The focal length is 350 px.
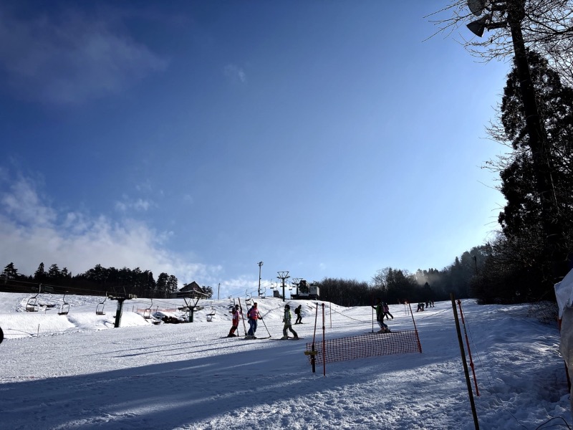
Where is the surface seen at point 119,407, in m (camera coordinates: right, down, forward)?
(-2.87, 3.31, 6.03)

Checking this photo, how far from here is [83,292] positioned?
74.2 meters

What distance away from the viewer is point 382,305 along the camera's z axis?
16.9 m

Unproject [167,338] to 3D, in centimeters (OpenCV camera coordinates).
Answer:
(-598, 619, 1756)

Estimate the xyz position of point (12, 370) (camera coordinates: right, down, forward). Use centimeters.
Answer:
(-748, 423, 956)

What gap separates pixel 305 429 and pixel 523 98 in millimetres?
7887

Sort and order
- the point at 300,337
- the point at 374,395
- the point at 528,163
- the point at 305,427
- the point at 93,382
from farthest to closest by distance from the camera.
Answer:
the point at 300,337, the point at 528,163, the point at 93,382, the point at 374,395, the point at 305,427

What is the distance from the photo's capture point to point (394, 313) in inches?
1668

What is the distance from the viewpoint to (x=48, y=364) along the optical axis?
10500mm

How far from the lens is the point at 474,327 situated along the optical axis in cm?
1486

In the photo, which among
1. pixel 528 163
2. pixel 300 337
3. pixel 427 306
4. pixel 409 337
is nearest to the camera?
pixel 528 163

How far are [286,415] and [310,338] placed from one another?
10.8 meters

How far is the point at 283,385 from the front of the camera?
7449 millimetres

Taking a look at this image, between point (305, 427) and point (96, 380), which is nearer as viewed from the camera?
point (305, 427)

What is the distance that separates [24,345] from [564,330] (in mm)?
19725

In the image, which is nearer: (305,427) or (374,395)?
(305,427)

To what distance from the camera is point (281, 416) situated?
5539mm

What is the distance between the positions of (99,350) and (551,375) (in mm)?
14119

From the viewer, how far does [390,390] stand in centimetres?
664

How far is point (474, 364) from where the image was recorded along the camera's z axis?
8.05 metres

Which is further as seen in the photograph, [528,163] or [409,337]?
[409,337]

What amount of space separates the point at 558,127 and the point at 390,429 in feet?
33.0

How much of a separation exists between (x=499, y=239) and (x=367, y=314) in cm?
2602
